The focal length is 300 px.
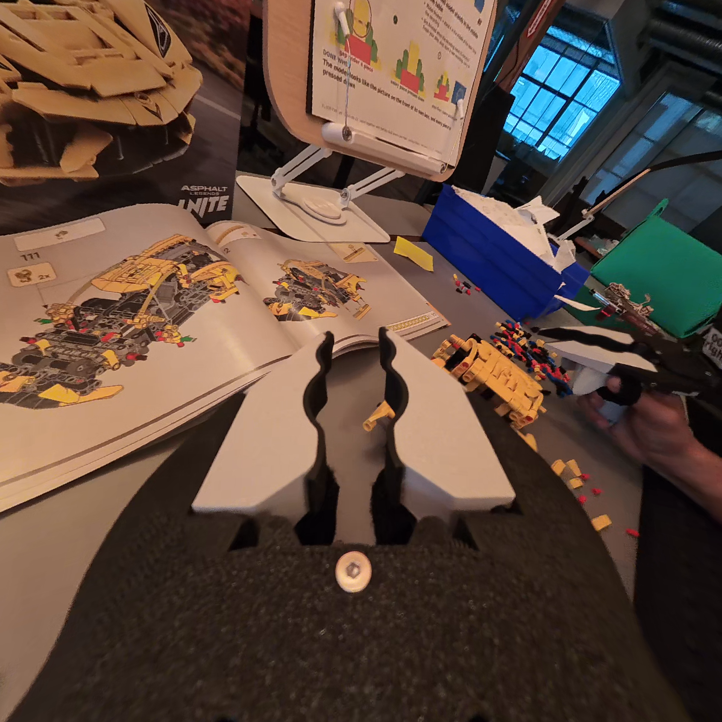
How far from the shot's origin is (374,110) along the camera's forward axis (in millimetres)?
336

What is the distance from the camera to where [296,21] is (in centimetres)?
25.5

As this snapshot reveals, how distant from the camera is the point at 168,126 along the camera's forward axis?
0.249 m

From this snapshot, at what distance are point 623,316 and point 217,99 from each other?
1.209 metres

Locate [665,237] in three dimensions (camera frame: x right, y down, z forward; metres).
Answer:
(1.081, -0.437, 1.076)

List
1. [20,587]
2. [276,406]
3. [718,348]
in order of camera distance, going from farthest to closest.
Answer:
[718,348], [20,587], [276,406]

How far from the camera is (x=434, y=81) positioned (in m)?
0.383

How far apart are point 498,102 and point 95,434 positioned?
1.783m

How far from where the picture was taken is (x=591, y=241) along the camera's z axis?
7.975 feet

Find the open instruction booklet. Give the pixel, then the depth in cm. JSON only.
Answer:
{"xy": [156, 320], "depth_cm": 20.4}

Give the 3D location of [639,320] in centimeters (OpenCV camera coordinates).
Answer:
(89.6, -13.1, 97.6)

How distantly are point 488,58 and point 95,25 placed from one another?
653.3 centimetres

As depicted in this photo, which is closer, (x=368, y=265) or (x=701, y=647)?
(x=701, y=647)

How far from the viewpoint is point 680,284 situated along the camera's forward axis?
1061 mm

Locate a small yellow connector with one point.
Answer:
(378,416)

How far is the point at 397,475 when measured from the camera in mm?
74

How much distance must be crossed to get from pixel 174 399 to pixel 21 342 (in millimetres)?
93

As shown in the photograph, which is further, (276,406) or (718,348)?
(718,348)

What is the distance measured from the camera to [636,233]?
1.139 m
